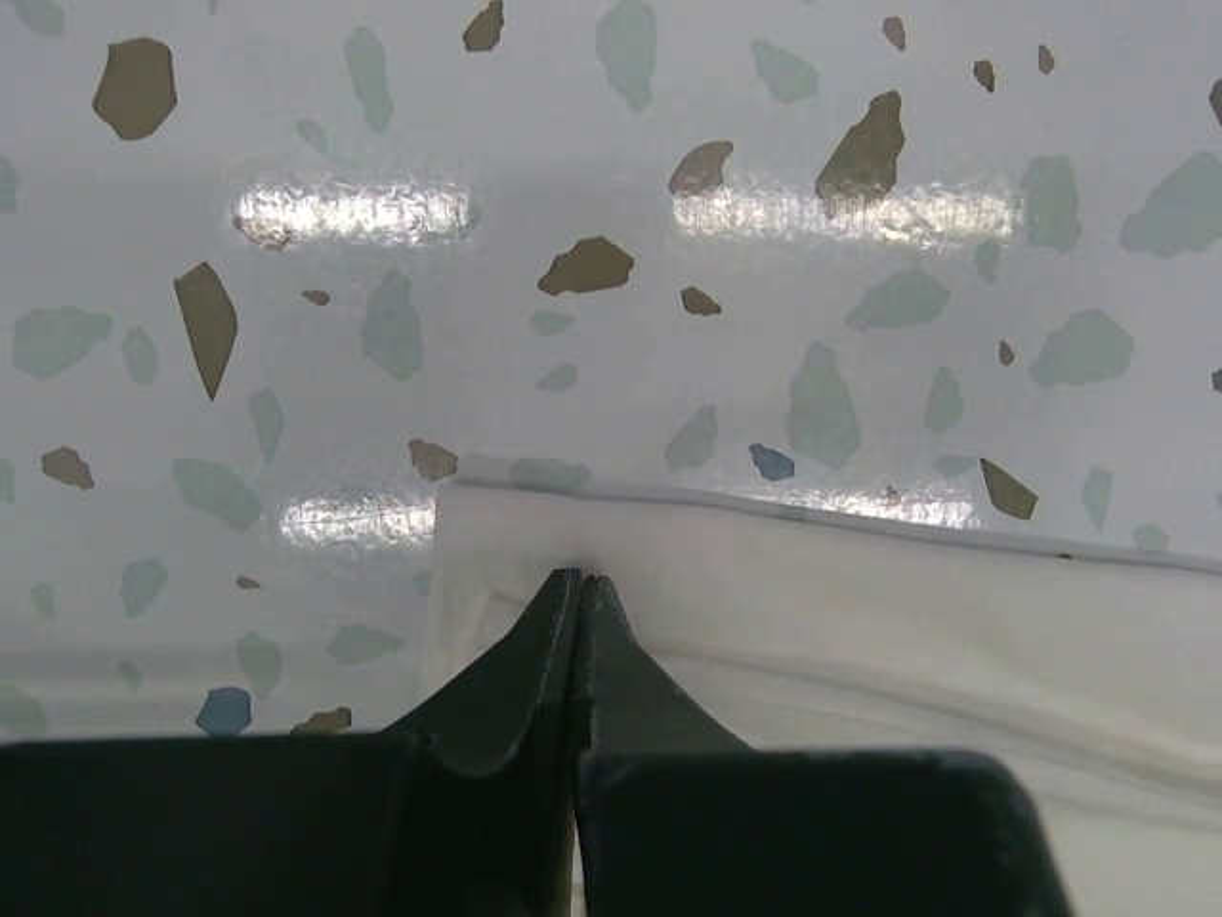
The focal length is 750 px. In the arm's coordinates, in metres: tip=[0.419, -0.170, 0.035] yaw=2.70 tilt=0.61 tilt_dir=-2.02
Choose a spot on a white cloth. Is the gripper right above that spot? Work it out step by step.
White cloth: at (812, 635)
Where the gripper would land: (584, 557)
Error right in the image ≈ 0.052 m
Error up in the image ≈ -0.019 m
Image right, in the arm's axes = (cos(yaw), sin(yaw)) = (cos(2.70), sin(2.70)) = (-0.904, 0.427)
Image up, in the arm's axes = (-sin(yaw), cos(yaw)) = (-0.427, -0.904)
Move = error right × image right + error up × image up = 0.052 × (-0.904, 0.427) + (-0.019) × (-0.427, -0.904) = (-0.039, 0.039) m
New position = tip + move = (0.419, -0.170) + (-0.039, 0.039) = (0.380, -0.131) m
Length of the move = √((-0.039)² + 0.039²) = 0.055 m
Lined up (within 0.02 m)? 0.055 ≥ 0.02, so no
